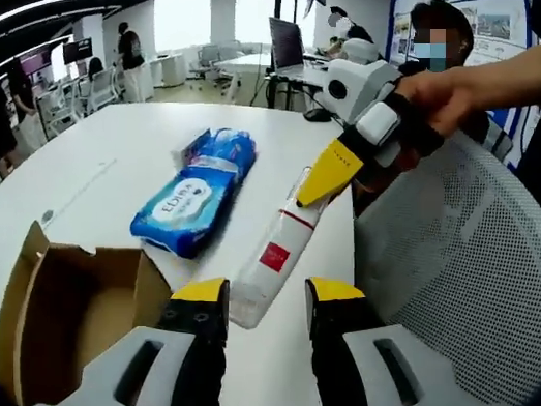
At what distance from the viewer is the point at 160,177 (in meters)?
0.41

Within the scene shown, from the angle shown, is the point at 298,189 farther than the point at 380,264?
No

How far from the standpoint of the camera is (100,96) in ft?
7.07

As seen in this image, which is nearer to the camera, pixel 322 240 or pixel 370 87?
pixel 370 87

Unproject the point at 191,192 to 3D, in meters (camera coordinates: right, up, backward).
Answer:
(-0.123, 0.016, -0.328)

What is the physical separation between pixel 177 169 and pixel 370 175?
0.36m

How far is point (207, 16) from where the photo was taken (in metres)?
3.41

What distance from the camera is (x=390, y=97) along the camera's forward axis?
14.4 centimetres

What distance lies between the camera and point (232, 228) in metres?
0.33

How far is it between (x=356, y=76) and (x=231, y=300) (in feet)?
0.69

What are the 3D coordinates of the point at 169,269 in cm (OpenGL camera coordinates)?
(-13.6, -9.2, -26.4)

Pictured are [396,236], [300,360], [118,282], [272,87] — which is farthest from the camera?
[272,87]

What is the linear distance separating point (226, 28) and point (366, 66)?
203.48 inches

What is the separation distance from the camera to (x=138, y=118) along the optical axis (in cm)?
66.7

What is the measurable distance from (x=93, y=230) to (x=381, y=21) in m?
5.08

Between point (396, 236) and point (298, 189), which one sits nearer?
point (298, 189)

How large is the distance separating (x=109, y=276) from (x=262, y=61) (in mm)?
2443

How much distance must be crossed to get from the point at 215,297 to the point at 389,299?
24.1 cm

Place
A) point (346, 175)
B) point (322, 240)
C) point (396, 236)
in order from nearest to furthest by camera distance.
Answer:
point (346, 175) → point (396, 236) → point (322, 240)

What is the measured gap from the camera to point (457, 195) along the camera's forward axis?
0.18 m

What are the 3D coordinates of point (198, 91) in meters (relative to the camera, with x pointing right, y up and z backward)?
(-1.440, 2.167, -3.739)

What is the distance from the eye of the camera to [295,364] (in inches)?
7.38

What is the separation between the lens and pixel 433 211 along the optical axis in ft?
0.70
